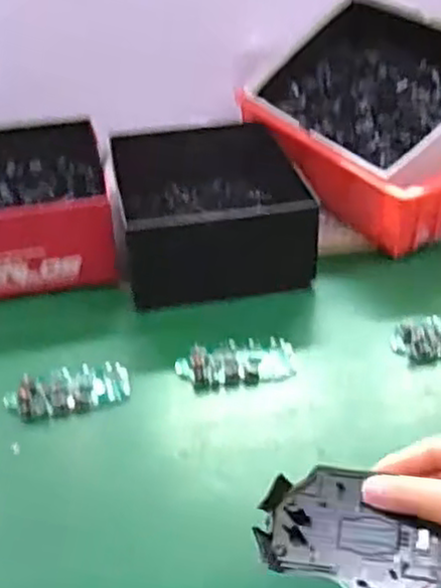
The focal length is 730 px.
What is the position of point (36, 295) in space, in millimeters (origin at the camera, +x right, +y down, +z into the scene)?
(-184, 1, 728)

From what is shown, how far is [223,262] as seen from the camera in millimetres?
696

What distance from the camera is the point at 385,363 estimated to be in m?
0.633

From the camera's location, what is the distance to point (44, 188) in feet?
2.717

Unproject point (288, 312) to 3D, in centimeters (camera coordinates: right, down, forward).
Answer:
(6.5, 1.8, 69.7)

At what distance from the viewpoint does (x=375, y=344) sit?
67.1 cm

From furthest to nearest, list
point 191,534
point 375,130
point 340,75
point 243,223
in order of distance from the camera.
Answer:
1. point 340,75
2. point 375,130
3. point 243,223
4. point 191,534

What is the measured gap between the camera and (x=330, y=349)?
2.156ft

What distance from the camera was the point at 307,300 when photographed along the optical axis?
0.706 metres

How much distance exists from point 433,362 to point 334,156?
0.818 ft

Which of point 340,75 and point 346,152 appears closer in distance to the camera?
point 346,152

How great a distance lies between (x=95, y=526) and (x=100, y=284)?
280 mm

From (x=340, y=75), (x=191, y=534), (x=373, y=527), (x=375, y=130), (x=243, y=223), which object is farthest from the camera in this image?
(x=340, y=75)

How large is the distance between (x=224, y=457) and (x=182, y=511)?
0.169 ft

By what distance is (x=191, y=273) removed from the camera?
695 millimetres

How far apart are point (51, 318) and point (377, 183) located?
0.341m

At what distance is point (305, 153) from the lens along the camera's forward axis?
795mm

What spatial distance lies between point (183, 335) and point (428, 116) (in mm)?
339

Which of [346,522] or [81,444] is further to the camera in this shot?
[81,444]

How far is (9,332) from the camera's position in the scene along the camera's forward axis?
673 mm

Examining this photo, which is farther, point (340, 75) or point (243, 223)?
point (340, 75)

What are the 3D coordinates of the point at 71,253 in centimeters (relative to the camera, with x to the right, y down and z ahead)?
(-14.4, -4.0, 70.5)

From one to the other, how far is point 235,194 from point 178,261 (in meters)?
0.191
